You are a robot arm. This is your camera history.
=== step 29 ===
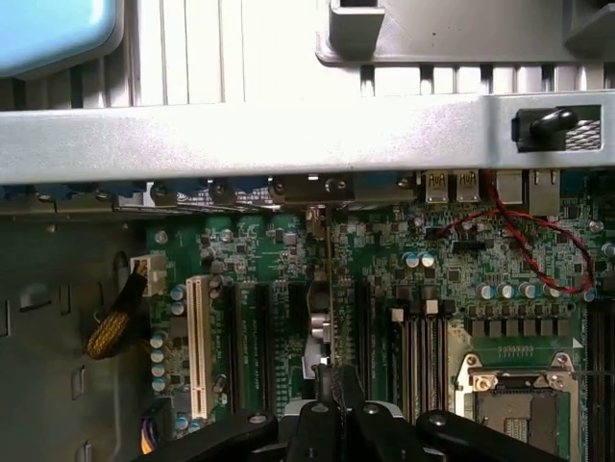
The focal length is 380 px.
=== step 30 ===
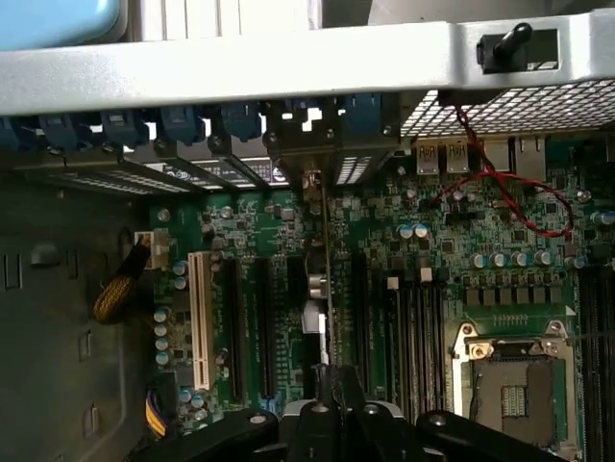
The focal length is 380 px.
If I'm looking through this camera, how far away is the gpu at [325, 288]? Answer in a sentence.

Seen from the camera, the gpu at [325, 288] lies at a depth of 7.1 inches.

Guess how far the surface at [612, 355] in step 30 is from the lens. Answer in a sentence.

Along the camera's viewing axis, the surface at [612, 355] in step 30 is 9.3 inches out.

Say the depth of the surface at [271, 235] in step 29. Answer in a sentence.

The surface at [271, 235] in step 29 appears at a camera distance of 9.4 inches.

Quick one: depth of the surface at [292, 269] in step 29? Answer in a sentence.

From the lens, the surface at [292, 269] in step 29 is about 9.4 inches away.

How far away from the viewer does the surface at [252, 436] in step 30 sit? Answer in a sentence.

Relative to the camera, the surface at [252, 436] in step 30 sits at a depth of 3.7 inches.

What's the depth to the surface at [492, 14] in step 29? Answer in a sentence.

In camera coordinates, the surface at [492, 14] in step 29 has a depth of 9.5 inches.

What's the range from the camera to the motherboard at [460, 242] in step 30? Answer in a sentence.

From where the picture was taken, the motherboard at [460, 242] in step 30 is about 9.6 inches away.

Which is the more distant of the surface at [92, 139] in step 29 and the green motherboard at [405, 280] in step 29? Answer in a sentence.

Of the surface at [92, 139] in step 29 and the green motherboard at [405, 280] in step 29, the one sitting further away is the green motherboard at [405, 280] in step 29.

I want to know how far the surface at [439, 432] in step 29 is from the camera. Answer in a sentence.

The estimated depth of the surface at [439, 432] in step 29 from the camera is 3.6 inches.

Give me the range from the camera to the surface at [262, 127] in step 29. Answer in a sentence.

Looking through the camera, the surface at [262, 127] in step 29 is about 3.3 inches away.

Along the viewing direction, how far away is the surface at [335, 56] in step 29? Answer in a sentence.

The depth at the surface at [335, 56] in step 29 is 9.7 inches.

